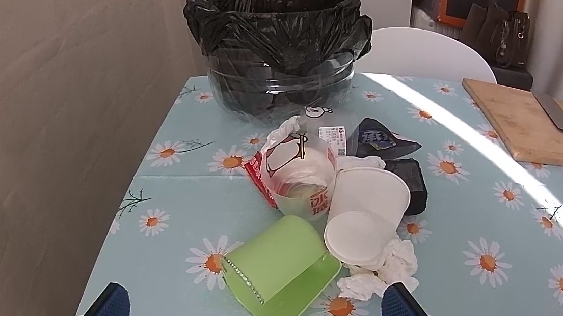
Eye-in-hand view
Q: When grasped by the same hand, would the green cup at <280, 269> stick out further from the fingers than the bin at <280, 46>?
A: no
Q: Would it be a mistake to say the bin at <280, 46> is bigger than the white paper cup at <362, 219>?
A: no
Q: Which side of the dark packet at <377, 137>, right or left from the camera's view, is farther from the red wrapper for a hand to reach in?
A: right
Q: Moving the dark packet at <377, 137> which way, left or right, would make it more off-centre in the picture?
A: right
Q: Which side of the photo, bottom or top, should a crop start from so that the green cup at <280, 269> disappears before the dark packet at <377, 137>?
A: bottom
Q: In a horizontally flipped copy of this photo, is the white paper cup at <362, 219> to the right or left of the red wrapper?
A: left
